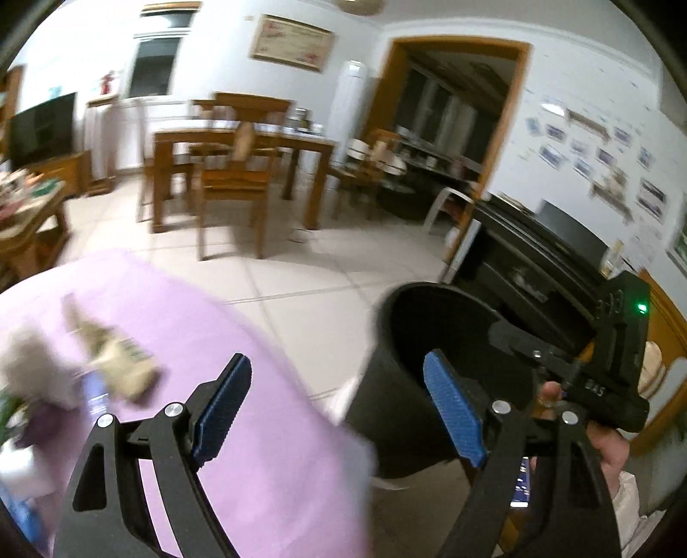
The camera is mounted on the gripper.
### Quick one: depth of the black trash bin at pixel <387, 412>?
28.0 centimetres

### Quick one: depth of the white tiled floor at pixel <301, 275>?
165.8 centimetres

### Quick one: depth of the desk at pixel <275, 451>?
16.8 centimetres

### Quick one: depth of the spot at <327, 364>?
116.9 centimetres

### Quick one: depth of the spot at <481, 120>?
379.4 centimetres

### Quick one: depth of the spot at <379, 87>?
295.8 centimetres

